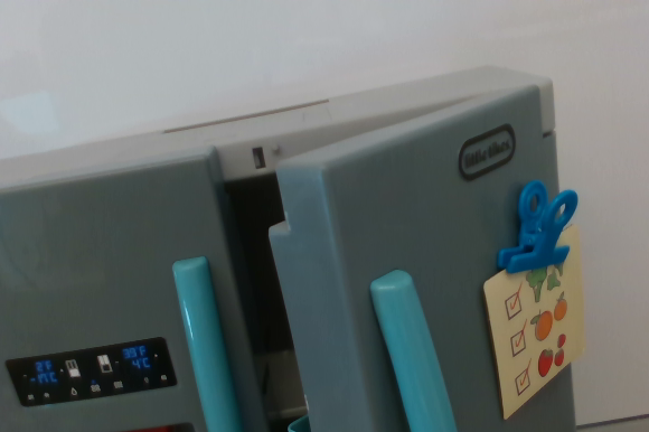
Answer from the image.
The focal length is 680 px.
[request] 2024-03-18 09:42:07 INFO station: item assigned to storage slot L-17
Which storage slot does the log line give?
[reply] Slot L-17
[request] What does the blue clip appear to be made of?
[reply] Plastic
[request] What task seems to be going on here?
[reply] It may be opening or closing a toy fridge door, as one door is ajar, but no action is clearly shown.
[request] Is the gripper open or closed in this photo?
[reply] No gripper is visible, so it can't be told.
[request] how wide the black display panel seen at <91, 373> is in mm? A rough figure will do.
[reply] 27 mm.
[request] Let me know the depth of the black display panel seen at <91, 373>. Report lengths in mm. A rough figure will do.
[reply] 361 mm.
